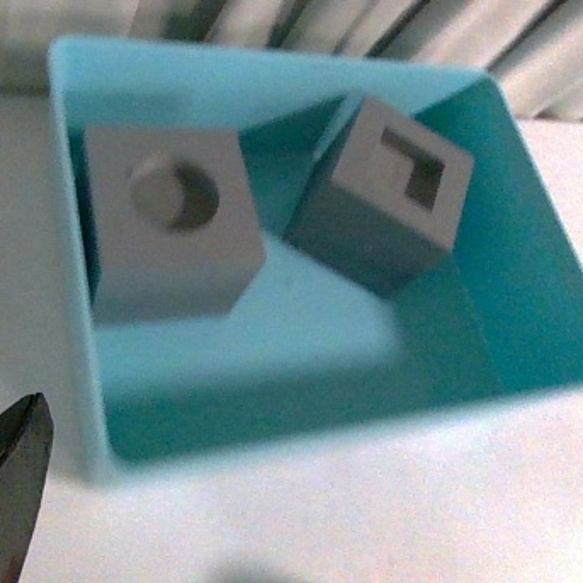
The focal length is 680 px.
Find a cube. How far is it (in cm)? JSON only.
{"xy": [383, 198], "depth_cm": 41.6}
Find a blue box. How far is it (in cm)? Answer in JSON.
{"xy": [429, 333], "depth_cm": 48.6}
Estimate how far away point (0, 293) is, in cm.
39.2
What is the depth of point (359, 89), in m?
0.460
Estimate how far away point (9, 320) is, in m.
0.387
